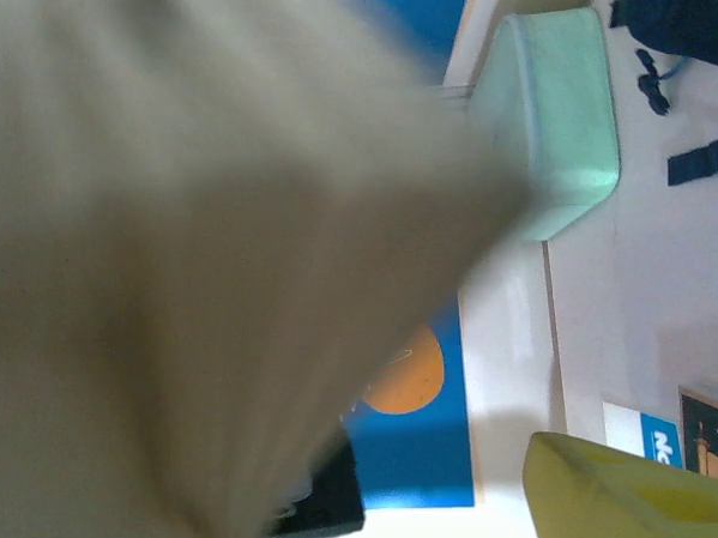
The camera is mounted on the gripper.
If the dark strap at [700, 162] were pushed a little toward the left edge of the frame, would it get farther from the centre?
no
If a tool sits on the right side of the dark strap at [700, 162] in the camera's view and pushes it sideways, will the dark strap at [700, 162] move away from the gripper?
no
